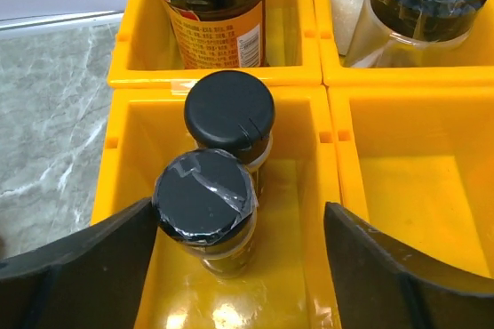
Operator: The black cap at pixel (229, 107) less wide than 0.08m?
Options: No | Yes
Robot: Yes
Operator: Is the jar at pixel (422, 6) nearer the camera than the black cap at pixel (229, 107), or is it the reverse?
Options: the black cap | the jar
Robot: the black cap
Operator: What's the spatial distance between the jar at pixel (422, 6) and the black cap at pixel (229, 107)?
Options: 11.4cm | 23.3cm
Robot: 11.4cm
